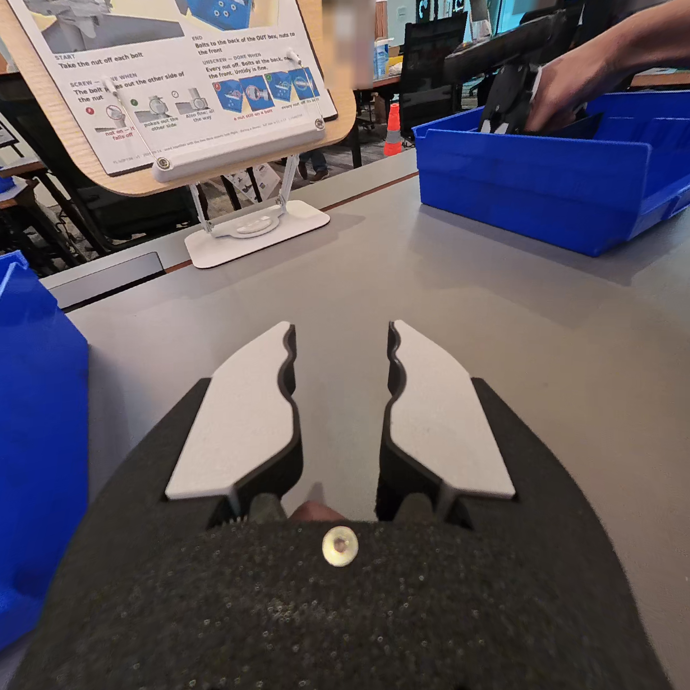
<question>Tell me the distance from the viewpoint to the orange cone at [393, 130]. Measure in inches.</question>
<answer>63.9</answer>
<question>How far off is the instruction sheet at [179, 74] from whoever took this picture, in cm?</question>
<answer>31.6</answer>
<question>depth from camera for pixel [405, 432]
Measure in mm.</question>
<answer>74</answer>
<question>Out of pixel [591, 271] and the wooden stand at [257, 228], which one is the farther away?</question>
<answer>wooden stand at [257, 228]</answer>
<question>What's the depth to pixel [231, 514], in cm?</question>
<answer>6.4</answer>
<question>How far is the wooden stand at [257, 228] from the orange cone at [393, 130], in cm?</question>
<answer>158.8</answer>
